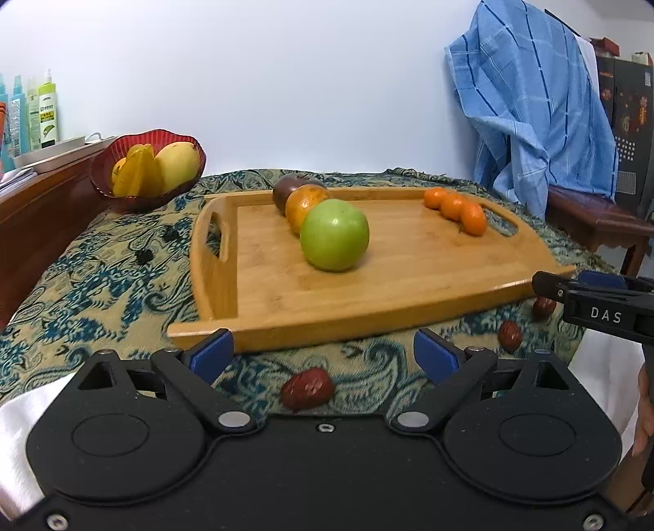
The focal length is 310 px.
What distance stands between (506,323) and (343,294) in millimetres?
136

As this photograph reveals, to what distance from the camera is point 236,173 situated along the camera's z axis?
0.49 m

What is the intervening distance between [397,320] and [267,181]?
37.7 centimetres

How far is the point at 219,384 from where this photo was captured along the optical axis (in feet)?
0.55

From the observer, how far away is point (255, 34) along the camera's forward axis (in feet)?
1.84

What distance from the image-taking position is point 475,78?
683 millimetres

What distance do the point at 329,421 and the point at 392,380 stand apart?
13.5 cm

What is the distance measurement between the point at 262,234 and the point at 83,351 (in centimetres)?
21.5

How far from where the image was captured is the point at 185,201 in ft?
1.34

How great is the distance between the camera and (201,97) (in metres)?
0.60

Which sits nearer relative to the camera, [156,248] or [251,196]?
[156,248]

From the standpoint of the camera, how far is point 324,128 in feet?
2.33

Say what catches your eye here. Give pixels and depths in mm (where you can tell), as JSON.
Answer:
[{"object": "patterned cloth", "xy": [102, 278], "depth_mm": 250}, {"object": "green apple", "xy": [333, 234], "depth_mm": 239}, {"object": "dark round fruit", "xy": [286, 188]}, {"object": "red bowl", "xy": [122, 180], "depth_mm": 383}, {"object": "blue towel", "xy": [531, 102], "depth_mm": 616}, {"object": "wooden tray", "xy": [408, 281], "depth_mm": 256}]

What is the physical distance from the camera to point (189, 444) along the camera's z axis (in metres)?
0.05

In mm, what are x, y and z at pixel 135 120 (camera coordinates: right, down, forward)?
(-465, -334, 580)

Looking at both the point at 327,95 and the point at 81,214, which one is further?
the point at 327,95

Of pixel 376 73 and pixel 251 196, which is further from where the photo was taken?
pixel 376 73

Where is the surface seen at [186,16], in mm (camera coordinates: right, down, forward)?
(-330, -568, 492)
